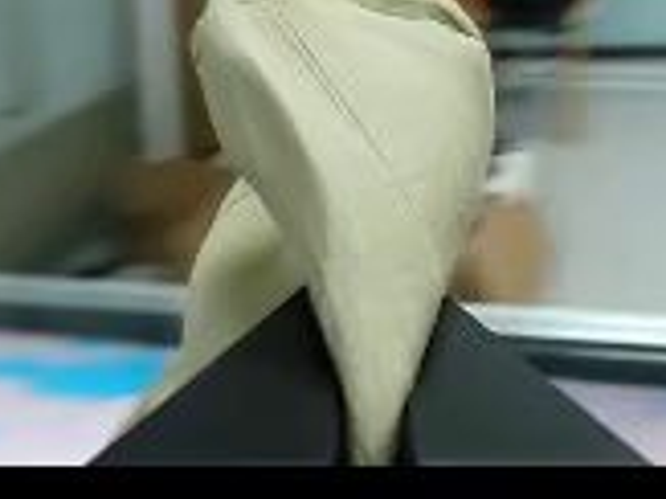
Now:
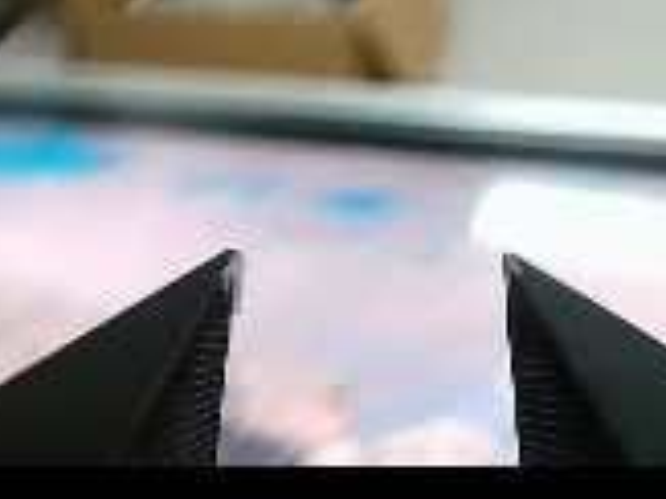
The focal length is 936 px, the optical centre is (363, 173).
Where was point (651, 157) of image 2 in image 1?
out of view
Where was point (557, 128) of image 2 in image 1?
out of view
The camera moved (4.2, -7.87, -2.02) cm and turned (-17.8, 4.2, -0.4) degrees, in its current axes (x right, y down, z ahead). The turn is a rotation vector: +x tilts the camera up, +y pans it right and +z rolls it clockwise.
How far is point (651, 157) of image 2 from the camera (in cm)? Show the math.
Same point in image 1: out of view, so can't triangulate
Depth by eye: about 89.4 cm
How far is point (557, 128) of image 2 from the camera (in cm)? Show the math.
Same point in image 1: out of view, so can't triangulate
Depth by eye: about 90.5 cm
